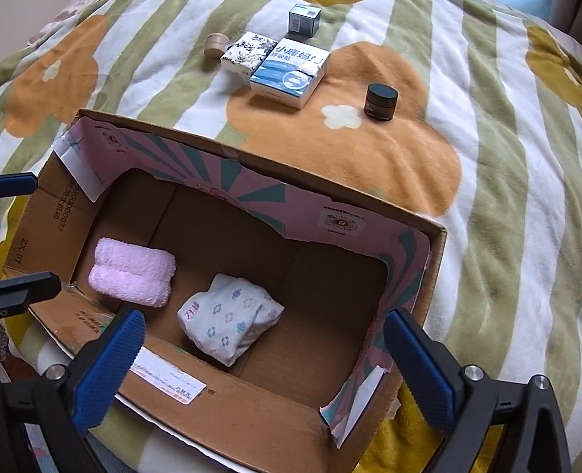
I'm trying to figure out if pixel column 447, row 25 or pixel column 261, row 334 is closer to the camera. Which?
[A] pixel column 447, row 25
[B] pixel column 261, row 334

B

Compute the depth of pixel column 215, row 240 in camera coordinates.
[A] 6 centimeters
[B] 3 centimeters
[C] 26 centimeters
[D] 13 centimeters

C

Distance from camera: which is greater, pixel column 403, row 333 or pixel column 294, row 261?
[A] pixel column 294, row 261
[B] pixel column 403, row 333

A

What's the depth to pixel column 83, row 114?
[A] 19 centimeters
[B] 27 centimeters

A

Compute the depth of pixel column 137, row 159 in camera coordinates.
[A] 11 centimeters
[B] 23 centimeters
[C] 45 centimeters
[D] 89 centimeters

B

